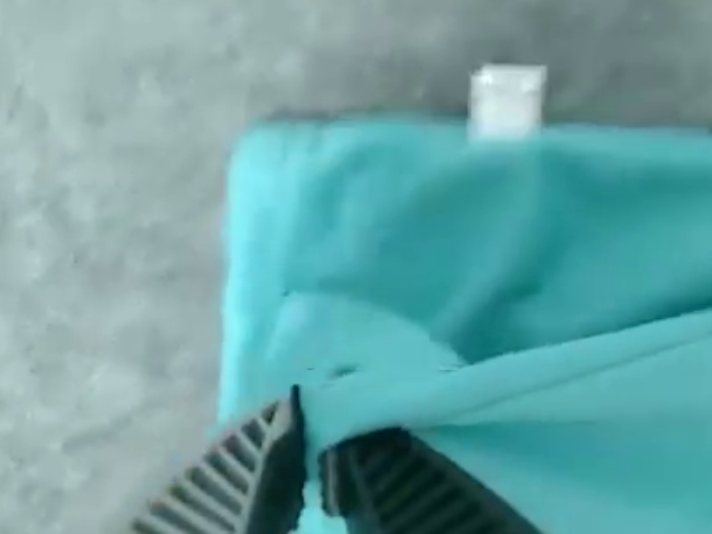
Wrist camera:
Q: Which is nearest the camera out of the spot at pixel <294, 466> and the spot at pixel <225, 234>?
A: It's the spot at pixel <294, 466>.
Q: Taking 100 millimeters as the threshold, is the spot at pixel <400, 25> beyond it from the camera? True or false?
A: true
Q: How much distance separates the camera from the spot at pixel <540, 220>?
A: About 166 millimeters.
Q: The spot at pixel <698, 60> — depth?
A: Estimated at 174 millimeters.
